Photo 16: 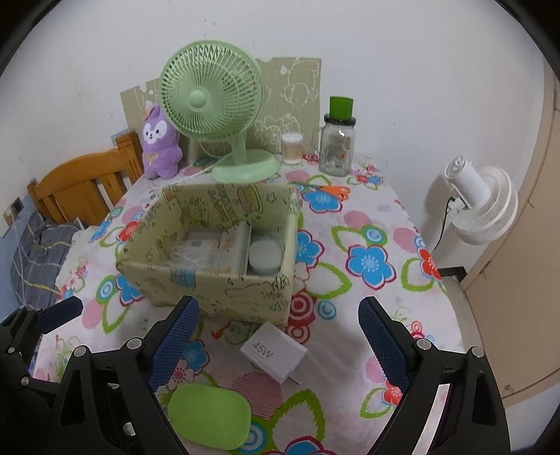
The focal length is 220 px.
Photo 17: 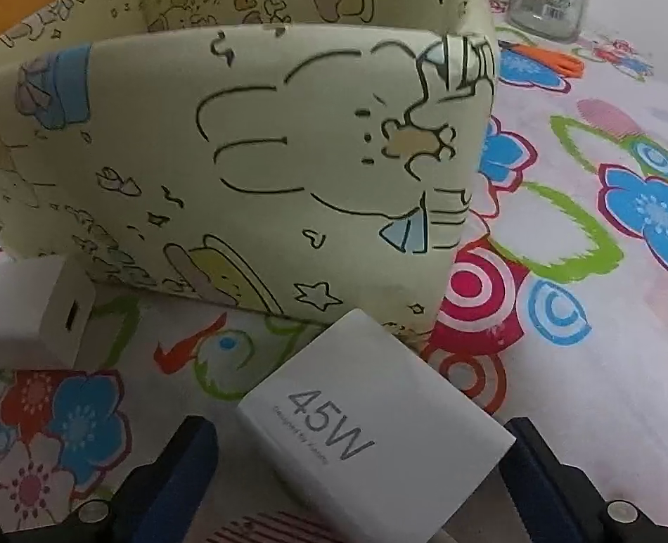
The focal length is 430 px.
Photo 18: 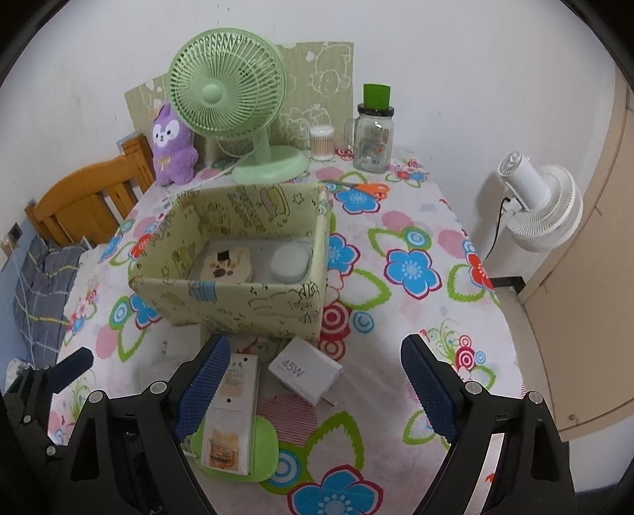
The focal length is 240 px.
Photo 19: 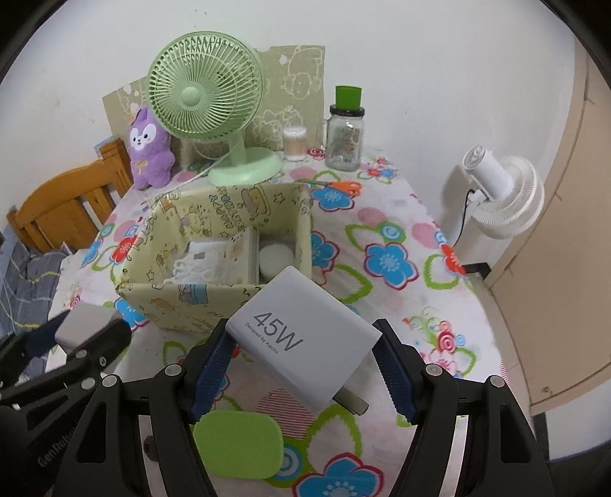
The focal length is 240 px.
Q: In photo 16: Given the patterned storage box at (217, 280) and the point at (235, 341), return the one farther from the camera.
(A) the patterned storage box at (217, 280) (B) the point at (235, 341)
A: (B) the point at (235, 341)
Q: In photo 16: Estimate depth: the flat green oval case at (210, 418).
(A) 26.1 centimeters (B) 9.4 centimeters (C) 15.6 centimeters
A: (C) 15.6 centimeters
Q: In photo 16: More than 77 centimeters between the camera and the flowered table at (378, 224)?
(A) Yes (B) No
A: (B) No
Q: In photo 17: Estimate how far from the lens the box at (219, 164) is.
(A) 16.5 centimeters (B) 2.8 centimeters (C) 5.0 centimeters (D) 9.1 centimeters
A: (D) 9.1 centimeters
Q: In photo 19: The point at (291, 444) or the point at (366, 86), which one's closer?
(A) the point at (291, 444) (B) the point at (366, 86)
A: (A) the point at (291, 444)
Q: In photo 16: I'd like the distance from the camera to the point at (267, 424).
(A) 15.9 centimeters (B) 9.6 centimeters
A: (A) 15.9 centimeters
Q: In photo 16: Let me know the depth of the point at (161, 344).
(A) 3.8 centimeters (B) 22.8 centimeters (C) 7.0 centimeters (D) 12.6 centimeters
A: (C) 7.0 centimeters
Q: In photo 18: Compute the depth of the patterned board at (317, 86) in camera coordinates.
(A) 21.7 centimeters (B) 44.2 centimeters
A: (B) 44.2 centimeters
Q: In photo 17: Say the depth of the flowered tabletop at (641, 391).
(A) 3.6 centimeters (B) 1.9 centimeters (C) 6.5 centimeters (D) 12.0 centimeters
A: (D) 12.0 centimeters
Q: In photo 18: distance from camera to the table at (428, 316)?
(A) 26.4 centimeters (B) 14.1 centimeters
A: (A) 26.4 centimeters
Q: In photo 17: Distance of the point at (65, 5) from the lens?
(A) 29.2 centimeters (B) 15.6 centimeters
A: (B) 15.6 centimeters
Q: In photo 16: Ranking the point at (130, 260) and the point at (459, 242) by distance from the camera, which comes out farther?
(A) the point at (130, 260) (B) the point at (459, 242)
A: (B) the point at (459, 242)
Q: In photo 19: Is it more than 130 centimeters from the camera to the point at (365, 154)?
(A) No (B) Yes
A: (A) No
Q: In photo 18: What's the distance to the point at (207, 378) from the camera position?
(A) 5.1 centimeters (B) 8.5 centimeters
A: (B) 8.5 centimeters
